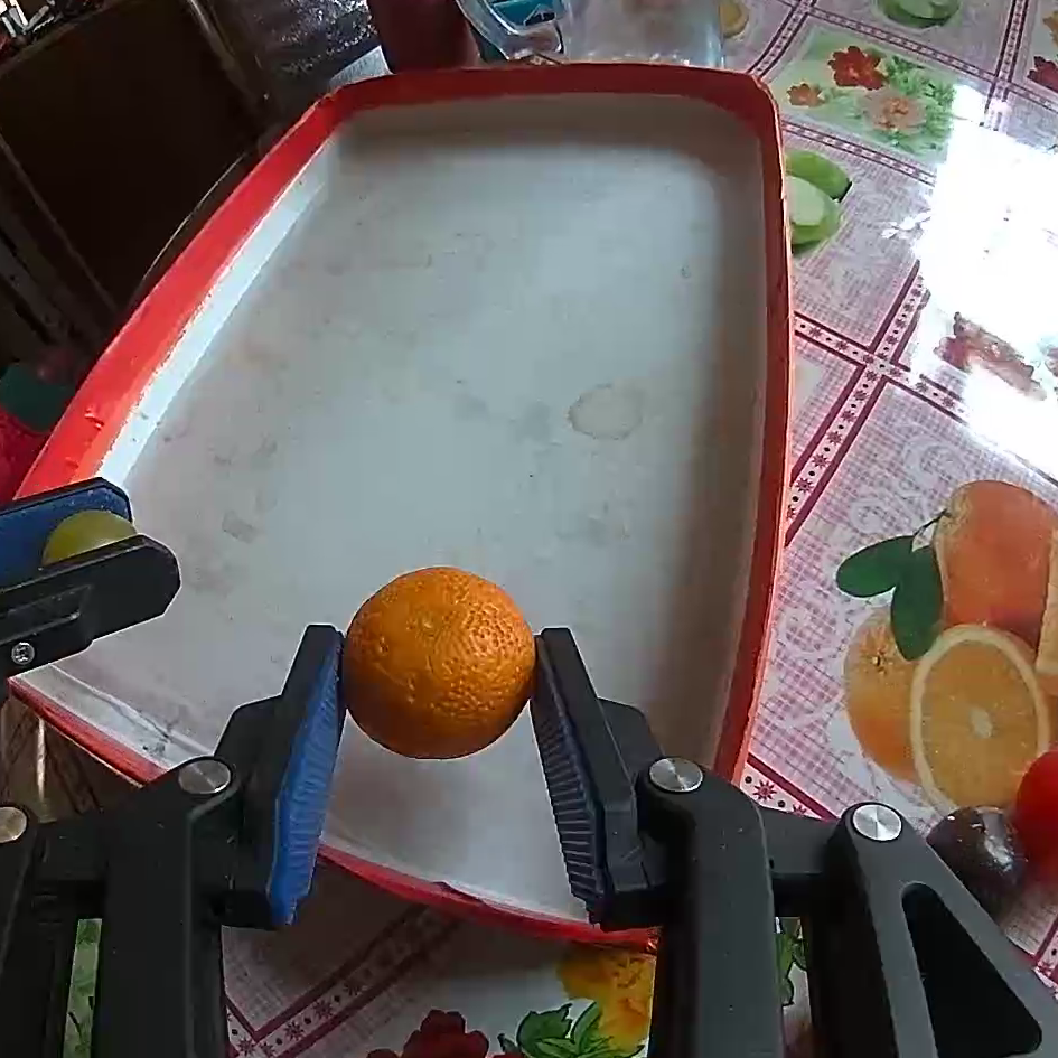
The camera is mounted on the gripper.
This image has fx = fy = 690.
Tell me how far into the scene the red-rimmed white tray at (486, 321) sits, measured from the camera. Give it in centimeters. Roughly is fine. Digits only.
22

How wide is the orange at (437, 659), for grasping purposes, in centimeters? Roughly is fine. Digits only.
3

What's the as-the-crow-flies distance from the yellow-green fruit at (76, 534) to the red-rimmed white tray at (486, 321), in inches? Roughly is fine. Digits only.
5

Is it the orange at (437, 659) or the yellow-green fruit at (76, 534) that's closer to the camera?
orange

